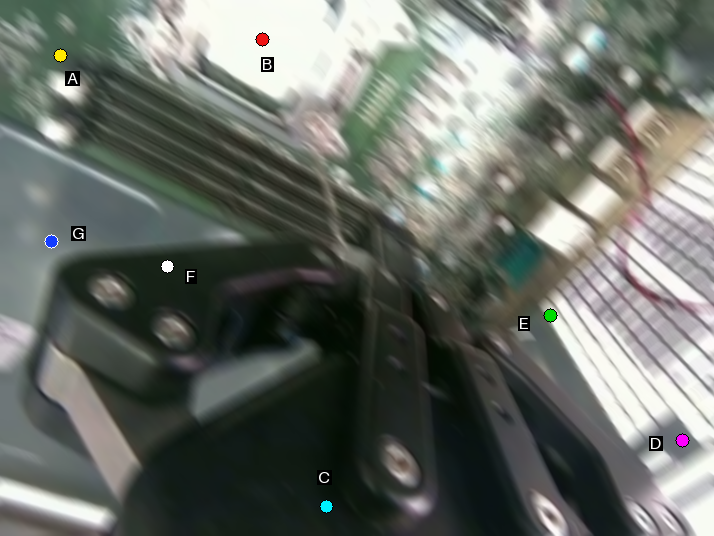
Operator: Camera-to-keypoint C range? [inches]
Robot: Approximately 2.4 inches.
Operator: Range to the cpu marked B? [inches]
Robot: Approximately 6.9 inches.
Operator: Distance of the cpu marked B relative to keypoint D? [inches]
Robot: Approximately 8.0 inches.
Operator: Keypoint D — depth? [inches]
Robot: Approximately 5.2 inches.
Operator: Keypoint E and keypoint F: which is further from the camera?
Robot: Keypoint E.
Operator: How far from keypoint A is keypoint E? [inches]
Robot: Approximately 9.5 inches.
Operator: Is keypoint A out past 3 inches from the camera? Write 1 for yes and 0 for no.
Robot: 1
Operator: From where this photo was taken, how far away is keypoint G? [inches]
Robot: Approximately 8.2 inches.
